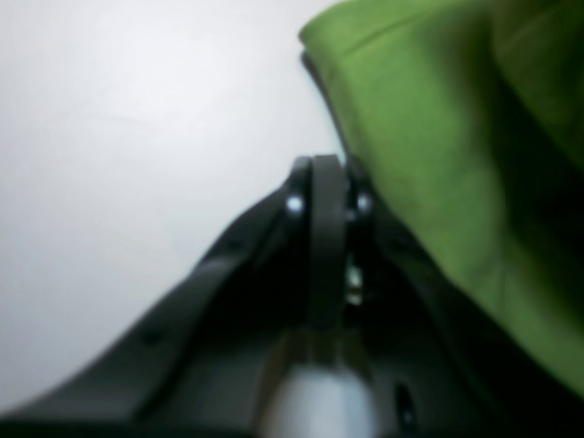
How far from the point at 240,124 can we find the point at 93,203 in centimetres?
4.8

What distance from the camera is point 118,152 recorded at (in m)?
0.123

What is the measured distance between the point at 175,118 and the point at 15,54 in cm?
5.1

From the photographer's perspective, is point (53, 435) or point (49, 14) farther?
point (49, 14)

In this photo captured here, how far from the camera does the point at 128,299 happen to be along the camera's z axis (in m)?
0.115

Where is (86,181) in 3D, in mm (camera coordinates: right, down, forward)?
(-58, -11, 121)

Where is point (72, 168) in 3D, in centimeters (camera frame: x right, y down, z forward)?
(-6.2, -1.5, 12.1)

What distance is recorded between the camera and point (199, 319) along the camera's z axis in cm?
6.6

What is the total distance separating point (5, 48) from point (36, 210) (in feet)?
0.168

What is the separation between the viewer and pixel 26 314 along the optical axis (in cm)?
11.3

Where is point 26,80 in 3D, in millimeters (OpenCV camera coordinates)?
(-78, -41, 125)

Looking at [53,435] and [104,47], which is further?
[104,47]

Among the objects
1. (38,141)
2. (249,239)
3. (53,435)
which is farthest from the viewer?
(38,141)

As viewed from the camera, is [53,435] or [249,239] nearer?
[53,435]

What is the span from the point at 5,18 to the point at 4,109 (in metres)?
0.030

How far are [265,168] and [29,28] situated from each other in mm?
83

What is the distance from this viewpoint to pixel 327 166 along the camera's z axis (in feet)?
0.347

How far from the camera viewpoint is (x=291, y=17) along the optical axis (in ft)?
0.439

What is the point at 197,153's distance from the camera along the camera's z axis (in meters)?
0.125

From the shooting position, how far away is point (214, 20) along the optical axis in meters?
0.132

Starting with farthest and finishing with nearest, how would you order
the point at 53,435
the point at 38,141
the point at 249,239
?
the point at 38,141 > the point at 249,239 > the point at 53,435

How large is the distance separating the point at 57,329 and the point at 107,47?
83 millimetres

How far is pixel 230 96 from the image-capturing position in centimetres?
12.8
